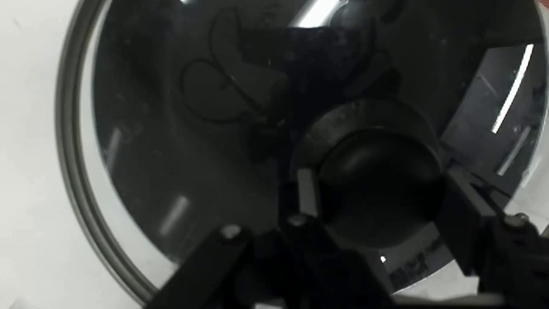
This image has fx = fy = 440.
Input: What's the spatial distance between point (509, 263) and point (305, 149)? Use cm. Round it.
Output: 8 cm
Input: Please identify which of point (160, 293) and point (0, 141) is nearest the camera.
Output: Point (160, 293)
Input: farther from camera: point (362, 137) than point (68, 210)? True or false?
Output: False
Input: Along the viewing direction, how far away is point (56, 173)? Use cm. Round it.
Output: 35 cm
